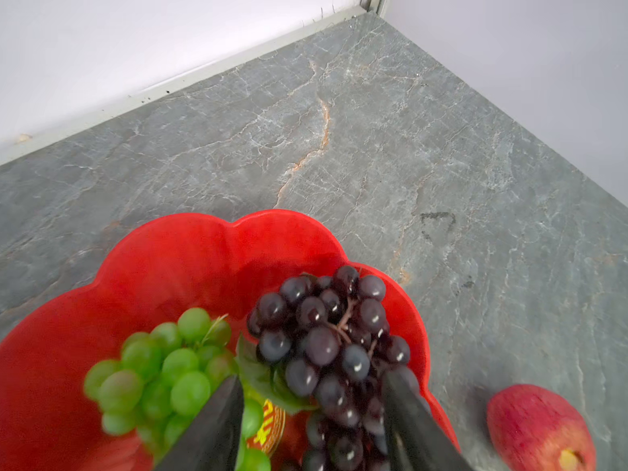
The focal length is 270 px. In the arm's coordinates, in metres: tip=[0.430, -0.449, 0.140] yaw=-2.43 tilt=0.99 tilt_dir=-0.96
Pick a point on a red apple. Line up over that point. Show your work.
Red apple: at (540, 434)
Going straight down, the gripper lands at: (287, 396)
Error right in the image ≈ 0.160 m
Error up in the image ≈ -0.020 m
Image right, in the arm's axes = (cos(yaw), sin(yaw)) = (cos(-2.43), sin(-2.43)) = (-0.757, -0.653)
Image up, in the arm's axes = (-sin(yaw), cos(yaw)) = (0.653, -0.757)
Move = error right · image right + error up · image up = 0.160 · (-0.757, -0.653) + (-0.020) · (0.653, -0.757) = (-0.134, -0.089) m
Target = tip + move = (0.430, -0.449) + (-0.134, -0.089) = (0.296, -0.538) m
Length of the move = √((-0.134)² + (-0.089)²) = 0.161 m
Lined up before moving (within 0.02 m)? 0.161 ≥ 0.02, so no
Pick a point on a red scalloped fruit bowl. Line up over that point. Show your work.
Red scalloped fruit bowl: at (191, 260)
Going straight down, the gripper lands at: (287, 396)
Error right in the image ≈ -0.068 m
Error up in the image ≈ 0.081 m
Image right, in the arm's axes = (cos(yaw), sin(yaw)) = (cos(-2.43), sin(-2.43)) = (-0.757, -0.653)
Image up, in the arm's axes = (-sin(yaw), cos(yaw)) = (0.653, -0.757)
Move = error right · image right + error up · image up = -0.068 · (-0.757, -0.653) + 0.081 · (0.653, -0.757) = (0.104, -0.017) m
Target = tip + move = (0.430, -0.449) + (0.104, -0.017) = (0.534, -0.466) m
Length of the move = √(0.104² + (-0.017)²) = 0.105 m
Lined up before moving (within 0.02 m)? 0.105 ≥ 0.02, so no
